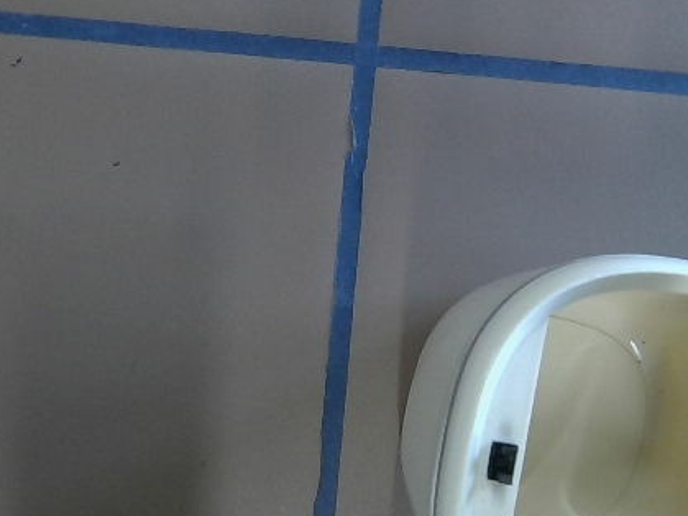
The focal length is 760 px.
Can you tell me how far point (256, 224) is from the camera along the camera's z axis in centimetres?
35.1

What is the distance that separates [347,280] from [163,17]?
0.15m

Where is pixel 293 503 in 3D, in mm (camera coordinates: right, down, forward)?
(-24, 114, 347)

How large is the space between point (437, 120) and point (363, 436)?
151 millimetres

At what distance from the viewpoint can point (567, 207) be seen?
1.181ft

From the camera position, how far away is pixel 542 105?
361mm

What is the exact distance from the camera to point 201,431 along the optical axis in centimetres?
34.6

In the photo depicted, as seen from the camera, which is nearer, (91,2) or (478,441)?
(478,441)

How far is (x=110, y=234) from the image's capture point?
1.140ft

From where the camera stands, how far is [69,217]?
0.35m

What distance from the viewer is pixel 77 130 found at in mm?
348

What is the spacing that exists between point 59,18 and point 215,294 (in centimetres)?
14.5

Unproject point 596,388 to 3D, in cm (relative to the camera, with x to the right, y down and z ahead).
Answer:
(11.6, 6.0, 34.9)

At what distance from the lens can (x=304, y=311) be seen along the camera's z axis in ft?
1.15

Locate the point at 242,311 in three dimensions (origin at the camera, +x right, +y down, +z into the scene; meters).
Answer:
(-0.047, 0.025, 0.349)

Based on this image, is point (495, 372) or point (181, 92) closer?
point (495, 372)

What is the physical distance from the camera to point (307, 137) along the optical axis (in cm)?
35.4

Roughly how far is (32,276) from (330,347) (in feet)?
0.46

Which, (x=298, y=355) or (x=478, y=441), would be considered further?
(x=298, y=355)

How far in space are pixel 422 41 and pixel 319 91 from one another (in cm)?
5.3

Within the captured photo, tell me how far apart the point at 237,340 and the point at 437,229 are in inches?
4.19
